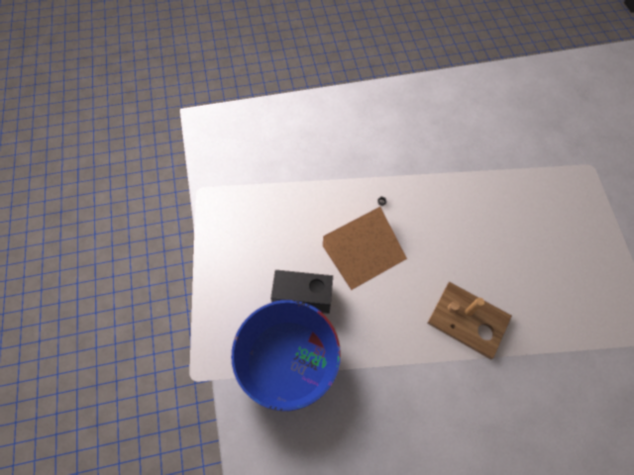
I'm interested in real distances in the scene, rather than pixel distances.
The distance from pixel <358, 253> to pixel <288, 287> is 11.7 cm.
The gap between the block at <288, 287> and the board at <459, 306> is 13.4 cm.
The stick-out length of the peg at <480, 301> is 4.8 cm.
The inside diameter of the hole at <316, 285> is 2.1 cm.
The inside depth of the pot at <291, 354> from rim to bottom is 4.9 cm.
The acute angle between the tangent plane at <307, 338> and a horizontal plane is 0 degrees.
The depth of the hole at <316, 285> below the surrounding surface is 0.7 cm.
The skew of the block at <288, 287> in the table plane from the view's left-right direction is 6 degrees.
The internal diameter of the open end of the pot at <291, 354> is 12.6 cm.
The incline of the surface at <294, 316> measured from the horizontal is 68 degrees.
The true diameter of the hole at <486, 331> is 2.3 cm.
